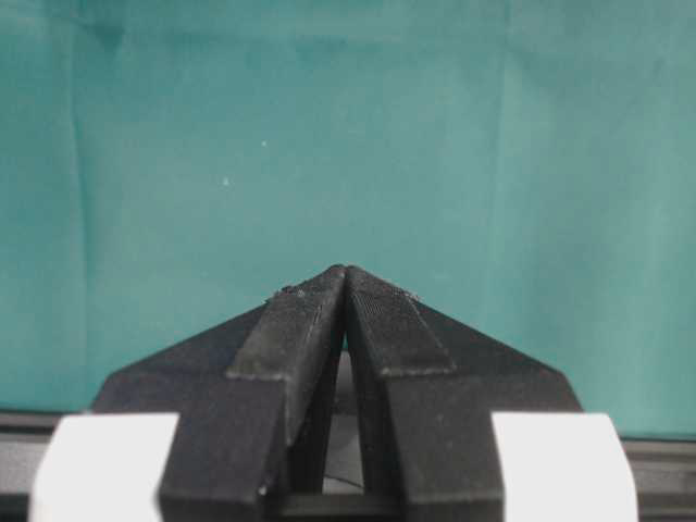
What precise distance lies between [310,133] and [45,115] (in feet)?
0.324

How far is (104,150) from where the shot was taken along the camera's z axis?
0.259m

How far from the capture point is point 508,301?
275mm

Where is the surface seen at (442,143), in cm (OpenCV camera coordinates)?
(4.0, -4.3, 26.3)

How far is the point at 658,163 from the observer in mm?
267

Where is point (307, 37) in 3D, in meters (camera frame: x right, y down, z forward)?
(-0.010, -0.081, 0.255)

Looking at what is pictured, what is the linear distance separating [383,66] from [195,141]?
76 mm

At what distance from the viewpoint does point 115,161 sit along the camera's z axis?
0.853 ft

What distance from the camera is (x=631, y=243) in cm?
27.2

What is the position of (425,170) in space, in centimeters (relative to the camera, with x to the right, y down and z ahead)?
(3.4, -3.3, 26.5)

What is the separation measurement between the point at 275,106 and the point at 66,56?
0.079 metres

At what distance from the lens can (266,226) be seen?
0.873ft

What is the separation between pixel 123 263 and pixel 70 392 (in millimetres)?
57

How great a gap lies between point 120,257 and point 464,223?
5.27 inches

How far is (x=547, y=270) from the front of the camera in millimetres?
273

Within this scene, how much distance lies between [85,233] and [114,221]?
0.012 meters

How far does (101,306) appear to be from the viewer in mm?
269

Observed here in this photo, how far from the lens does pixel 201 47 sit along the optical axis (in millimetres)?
254
